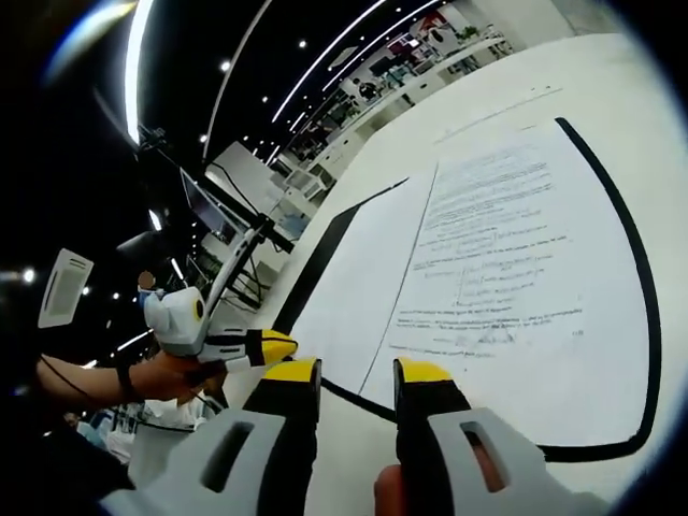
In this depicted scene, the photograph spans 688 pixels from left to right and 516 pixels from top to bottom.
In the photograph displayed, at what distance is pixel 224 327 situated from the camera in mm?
275

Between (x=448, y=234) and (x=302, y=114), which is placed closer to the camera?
(x=448, y=234)

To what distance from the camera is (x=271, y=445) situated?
1.76 inches

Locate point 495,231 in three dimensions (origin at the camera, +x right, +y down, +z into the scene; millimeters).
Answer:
(109, -24, 148)

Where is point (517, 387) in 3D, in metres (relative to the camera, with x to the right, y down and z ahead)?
(0.081, 0.061, 0.077)

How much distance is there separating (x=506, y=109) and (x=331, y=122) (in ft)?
17.364

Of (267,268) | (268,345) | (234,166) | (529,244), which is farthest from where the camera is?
(234,166)

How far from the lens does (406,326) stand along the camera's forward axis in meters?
0.163

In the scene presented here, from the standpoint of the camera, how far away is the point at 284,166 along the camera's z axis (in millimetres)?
4937

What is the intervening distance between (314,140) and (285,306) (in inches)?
200.58

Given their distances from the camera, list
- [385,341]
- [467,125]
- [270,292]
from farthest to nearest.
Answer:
[270,292] > [467,125] > [385,341]

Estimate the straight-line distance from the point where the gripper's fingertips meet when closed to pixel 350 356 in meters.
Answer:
0.067

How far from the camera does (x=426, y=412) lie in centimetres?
6.2

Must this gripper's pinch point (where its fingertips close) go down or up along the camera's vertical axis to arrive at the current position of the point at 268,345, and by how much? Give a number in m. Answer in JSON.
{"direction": "down", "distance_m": 0.042}

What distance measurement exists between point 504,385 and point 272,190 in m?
4.588

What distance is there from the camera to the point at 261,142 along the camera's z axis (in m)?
4.633

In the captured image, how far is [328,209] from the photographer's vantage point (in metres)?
0.622

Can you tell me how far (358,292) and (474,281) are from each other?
133 millimetres

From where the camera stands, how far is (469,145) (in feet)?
0.884

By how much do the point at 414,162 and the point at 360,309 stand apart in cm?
29.3

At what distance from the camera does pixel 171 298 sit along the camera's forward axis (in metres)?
0.206

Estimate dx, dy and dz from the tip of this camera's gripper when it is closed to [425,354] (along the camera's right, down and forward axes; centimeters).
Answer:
(4.3, -0.2, 1.0)

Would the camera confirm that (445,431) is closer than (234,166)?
Yes

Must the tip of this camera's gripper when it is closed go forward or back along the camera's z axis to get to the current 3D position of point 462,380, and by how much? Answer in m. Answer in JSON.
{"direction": "back", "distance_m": 0.021}

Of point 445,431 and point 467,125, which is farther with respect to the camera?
point 467,125

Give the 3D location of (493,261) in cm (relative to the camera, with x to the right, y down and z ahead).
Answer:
(9.7, -0.1, 13.5)

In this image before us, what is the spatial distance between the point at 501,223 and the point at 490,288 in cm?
5.8
